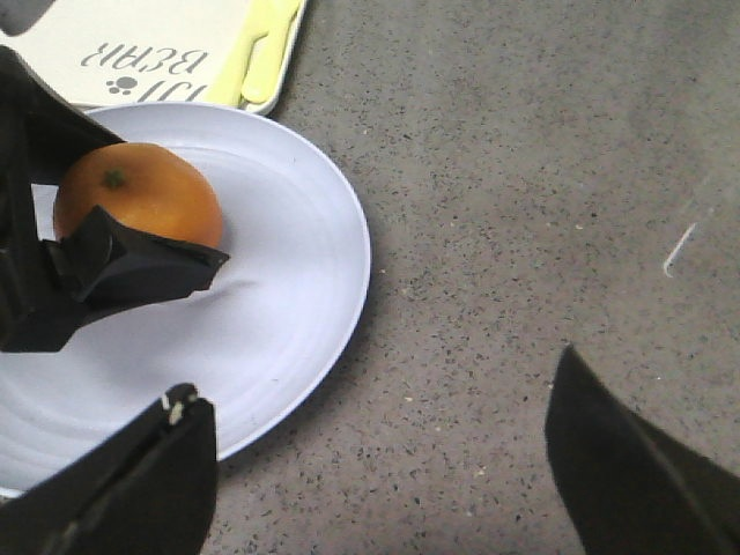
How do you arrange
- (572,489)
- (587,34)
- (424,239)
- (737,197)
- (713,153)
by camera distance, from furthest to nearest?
(587,34)
(713,153)
(737,197)
(424,239)
(572,489)

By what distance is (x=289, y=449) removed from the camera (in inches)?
9.80

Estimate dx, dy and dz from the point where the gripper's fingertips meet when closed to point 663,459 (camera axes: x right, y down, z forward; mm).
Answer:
(38, -5, -37)

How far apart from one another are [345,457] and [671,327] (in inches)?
7.04

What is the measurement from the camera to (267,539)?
22.7 centimetres

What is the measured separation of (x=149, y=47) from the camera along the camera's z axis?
0.415m

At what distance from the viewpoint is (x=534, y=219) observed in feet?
1.098

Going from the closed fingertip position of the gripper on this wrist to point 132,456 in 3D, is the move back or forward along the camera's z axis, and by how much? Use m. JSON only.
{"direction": "back", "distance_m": 0.032}

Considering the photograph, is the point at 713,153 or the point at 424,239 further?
the point at 713,153

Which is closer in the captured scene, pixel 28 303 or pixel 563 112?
pixel 28 303

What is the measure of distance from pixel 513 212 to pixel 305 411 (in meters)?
0.170

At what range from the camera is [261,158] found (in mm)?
334

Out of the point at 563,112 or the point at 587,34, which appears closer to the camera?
the point at 563,112

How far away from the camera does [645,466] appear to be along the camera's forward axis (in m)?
0.079

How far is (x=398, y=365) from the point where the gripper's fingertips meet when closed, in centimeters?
16.0

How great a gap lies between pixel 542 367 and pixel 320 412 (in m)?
0.109

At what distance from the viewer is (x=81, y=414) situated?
25.2 cm

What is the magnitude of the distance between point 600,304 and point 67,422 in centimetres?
26.2

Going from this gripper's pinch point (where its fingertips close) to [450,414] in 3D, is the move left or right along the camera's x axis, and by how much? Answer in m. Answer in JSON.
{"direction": "right", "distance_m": 0.035}

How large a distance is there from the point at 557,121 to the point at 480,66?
3.00 inches

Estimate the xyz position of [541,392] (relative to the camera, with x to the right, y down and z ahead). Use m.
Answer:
(0.082, 0.060, 0.269)

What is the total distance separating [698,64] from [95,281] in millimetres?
451

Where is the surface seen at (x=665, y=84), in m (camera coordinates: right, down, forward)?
(0.218, -0.131, 0.419)

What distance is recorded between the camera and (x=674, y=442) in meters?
0.086

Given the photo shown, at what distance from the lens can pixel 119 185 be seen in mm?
253

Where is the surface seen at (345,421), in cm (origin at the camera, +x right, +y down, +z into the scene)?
(-1.0, 7.1, 25.7)

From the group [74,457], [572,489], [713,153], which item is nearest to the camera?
[572,489]
